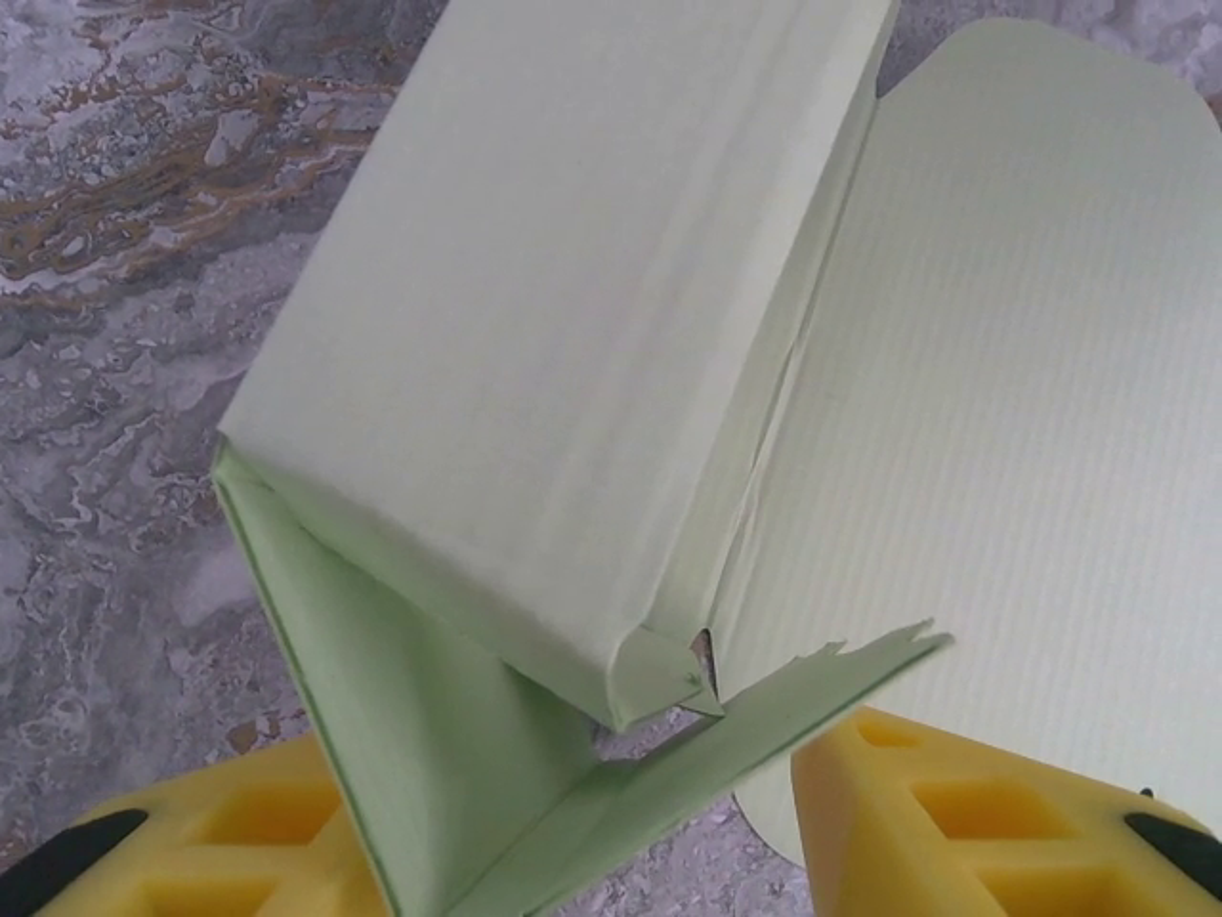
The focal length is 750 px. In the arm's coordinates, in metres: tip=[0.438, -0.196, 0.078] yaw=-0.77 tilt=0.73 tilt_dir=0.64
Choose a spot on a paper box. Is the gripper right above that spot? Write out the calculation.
Paper box: at (673, 335)
Going straight down, the gripper lands at: (587, 713)
Error right in the image ≈ -0.003 m
Error up in the image ≈ 0.035 m
Image right, in the arm's axes = (cos(yaw), sin(yaw)) = (cos(-0.77), sin(-0.77)) = (0.718, -0.696)
Image up, in the arm's axes = (-sin(yaw), cos(yaw)) = (0.696, 0.718)
Move = error right · image right + error up · image up = -0.003 · (0.718, -0.696) + 0.035 · (0.696, 0.718) = (0.022, 0.027) m
Goal = tip + move = (0.438, -0.196) + (0.022, 0.027) = (0.460, -0.169) m
Length of the move = √(0.022² + 0.027²) = 0.035 m
Lined up (within 0.02 m)? 0.035 ≥ 0.02, so no
